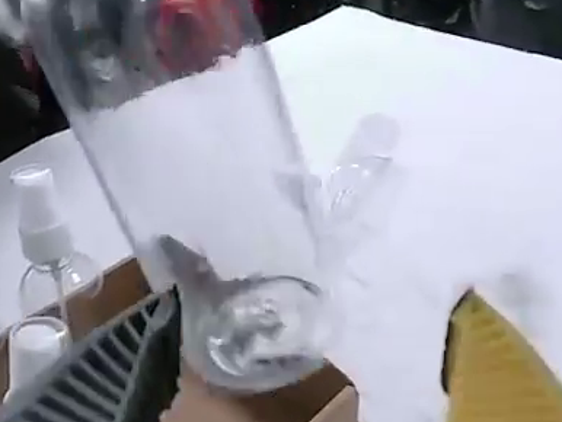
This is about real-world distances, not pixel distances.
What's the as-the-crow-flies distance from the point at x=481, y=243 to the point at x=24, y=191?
30.8 centimeters
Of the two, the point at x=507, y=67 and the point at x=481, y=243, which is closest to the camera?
the point at x=481, y=243
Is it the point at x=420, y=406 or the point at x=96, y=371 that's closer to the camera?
the point at x=96, y=371
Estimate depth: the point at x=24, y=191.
28.3 centimeters
